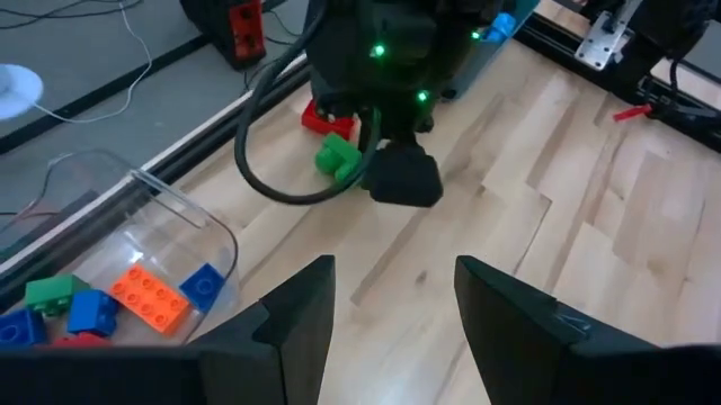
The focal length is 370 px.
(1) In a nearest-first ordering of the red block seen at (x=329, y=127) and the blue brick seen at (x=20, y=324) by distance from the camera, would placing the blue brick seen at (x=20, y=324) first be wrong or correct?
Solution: correct
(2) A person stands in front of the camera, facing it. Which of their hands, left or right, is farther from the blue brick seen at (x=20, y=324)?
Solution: left
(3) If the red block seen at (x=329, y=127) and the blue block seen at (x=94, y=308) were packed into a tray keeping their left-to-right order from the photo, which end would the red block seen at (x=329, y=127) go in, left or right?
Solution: right
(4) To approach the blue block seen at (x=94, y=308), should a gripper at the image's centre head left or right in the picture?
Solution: left
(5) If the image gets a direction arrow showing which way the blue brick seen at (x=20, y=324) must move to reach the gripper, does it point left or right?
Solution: right
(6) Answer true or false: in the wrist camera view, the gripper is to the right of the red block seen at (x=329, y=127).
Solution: true
